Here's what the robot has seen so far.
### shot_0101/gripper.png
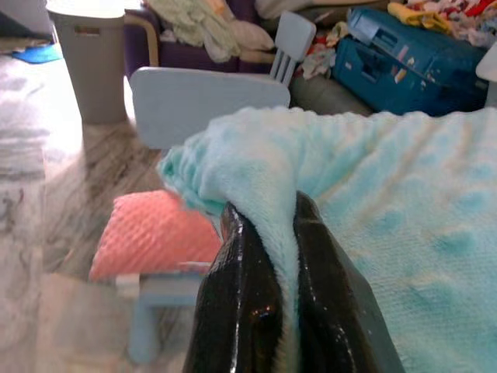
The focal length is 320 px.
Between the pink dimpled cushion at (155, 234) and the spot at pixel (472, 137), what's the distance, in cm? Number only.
60.9
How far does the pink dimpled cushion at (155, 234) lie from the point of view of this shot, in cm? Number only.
66.0
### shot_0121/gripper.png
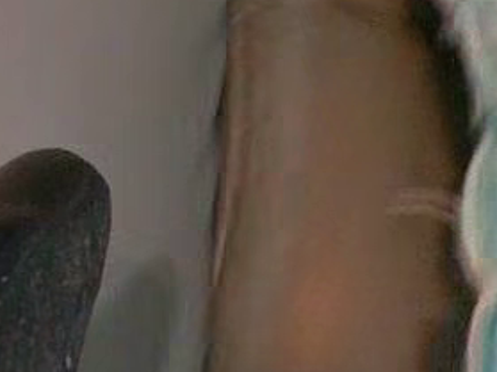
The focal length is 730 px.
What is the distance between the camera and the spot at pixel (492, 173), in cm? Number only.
20.5
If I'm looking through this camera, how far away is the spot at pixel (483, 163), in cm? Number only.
21.3
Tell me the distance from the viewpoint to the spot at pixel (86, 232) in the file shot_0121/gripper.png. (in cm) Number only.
9.8
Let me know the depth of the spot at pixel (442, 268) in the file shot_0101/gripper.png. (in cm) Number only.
8.9
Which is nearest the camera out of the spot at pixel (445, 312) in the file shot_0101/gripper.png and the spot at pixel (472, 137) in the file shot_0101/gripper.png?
spot at pixel (445, 312) in the file shot_0101/gripper.png
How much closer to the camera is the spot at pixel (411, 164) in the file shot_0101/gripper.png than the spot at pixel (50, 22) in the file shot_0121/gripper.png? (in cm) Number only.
4.2
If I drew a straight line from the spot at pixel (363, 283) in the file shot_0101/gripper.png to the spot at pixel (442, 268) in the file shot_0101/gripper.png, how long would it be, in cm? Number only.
3.9
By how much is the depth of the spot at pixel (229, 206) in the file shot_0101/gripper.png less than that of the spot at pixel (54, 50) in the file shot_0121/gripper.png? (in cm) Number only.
9.2
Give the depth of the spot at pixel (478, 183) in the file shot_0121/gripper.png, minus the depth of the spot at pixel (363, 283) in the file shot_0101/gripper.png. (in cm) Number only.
14.6
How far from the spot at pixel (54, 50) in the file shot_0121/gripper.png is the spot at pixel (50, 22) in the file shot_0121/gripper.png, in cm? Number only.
0.7
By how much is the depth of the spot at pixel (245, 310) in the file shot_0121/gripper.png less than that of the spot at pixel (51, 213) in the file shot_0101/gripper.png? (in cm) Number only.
92.8
